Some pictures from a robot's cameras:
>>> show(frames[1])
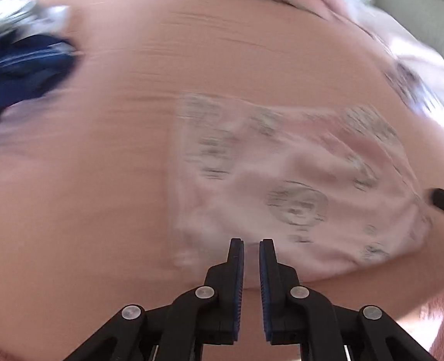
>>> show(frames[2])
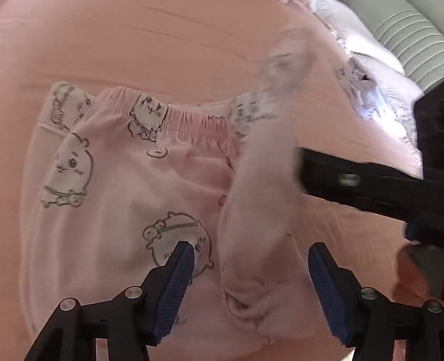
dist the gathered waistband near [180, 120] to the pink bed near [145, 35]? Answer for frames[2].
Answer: about 126 mm
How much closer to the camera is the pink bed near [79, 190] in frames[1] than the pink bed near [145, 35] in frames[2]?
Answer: 32 mm
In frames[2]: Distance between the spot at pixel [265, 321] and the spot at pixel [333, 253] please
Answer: about 95 mm
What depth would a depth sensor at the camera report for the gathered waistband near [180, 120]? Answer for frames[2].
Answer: about 159 mm
